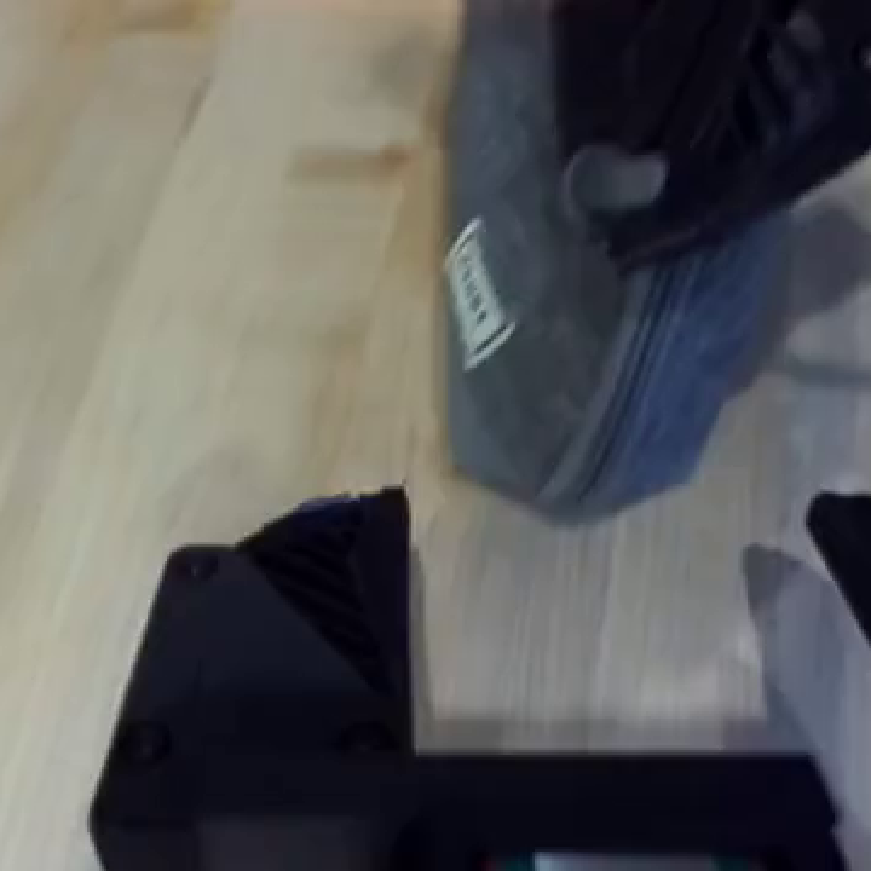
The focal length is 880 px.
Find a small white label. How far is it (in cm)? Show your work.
Pixel: (485, 327)
Opposite edges: (467, 227), (490, 355)
Apparent size = √((490 - 467)² + (355 - 227)²) = 130 px
True size ≈ 3.8 cm
Distance from the camera = focal length × true size / apparent size = 880 × 3.8 / 130 = 25.7 cm
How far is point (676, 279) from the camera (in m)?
0.203
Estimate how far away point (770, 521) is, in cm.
26.6
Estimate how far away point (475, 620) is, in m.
0.262
